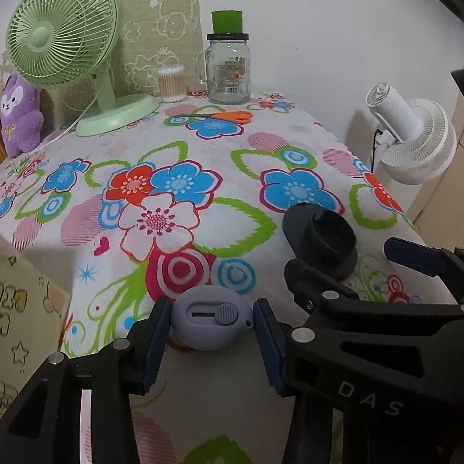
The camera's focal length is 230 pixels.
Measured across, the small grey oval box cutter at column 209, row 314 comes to 4.0 cm.
